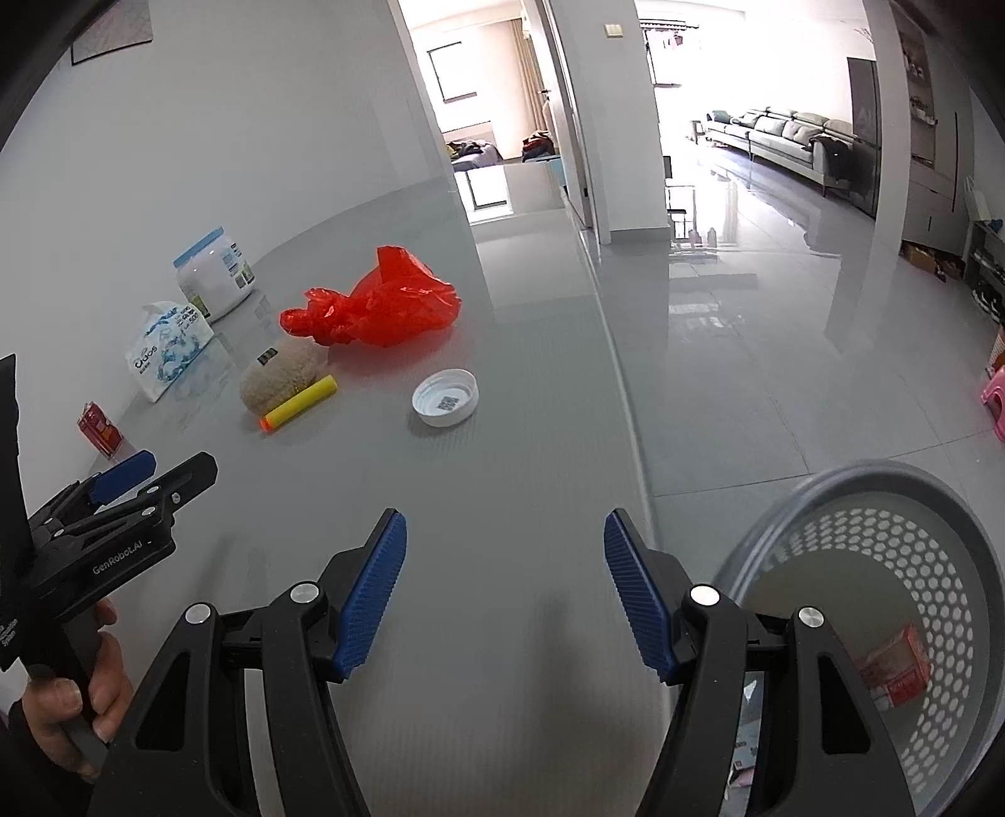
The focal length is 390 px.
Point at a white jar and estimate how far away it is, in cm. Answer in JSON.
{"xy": [214, 271], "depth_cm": 51.8}
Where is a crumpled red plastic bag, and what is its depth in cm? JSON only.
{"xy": [377, 308], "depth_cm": 25.7}
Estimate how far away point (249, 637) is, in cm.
6.2
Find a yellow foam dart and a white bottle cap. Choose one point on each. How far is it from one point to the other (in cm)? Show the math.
Yellow foam dart: pixel (299, 404), depth: about 27.2 cm
White bottle cap: pixel (446, 398), depth: about 23.5 cm
Gap across the image: about 12.5 cm
Depth gap = 27.2 - 23.5 = 3.7 cm
Straight-line distance = sqrt(gap across the image^2 + depth gap^2) = sqrt(12.5^2 + 3.7^2) = 13.0 cm
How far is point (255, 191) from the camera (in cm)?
88.6
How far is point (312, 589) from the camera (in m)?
0.074
